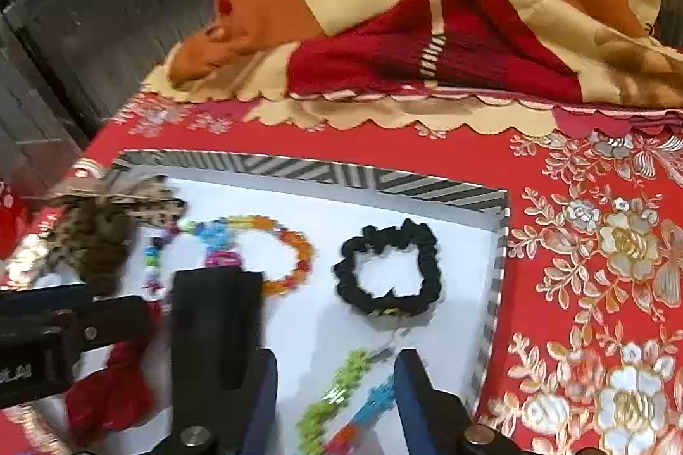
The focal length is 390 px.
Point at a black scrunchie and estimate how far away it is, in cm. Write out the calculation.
Location: (376, 240)
Edges: (335, 275), (437, 263)
Span in pixels = sqrt((437 - 335)^2 + (275 - 263)^2) = 103 px
Real span ≈ 5.8 cm
Depth = focal length * real span / span in pixels = 390 * 5.8 / 103 = 22.0 cm
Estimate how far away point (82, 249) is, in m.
0.276
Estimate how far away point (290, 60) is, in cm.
34.4
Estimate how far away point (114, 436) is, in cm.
20.5
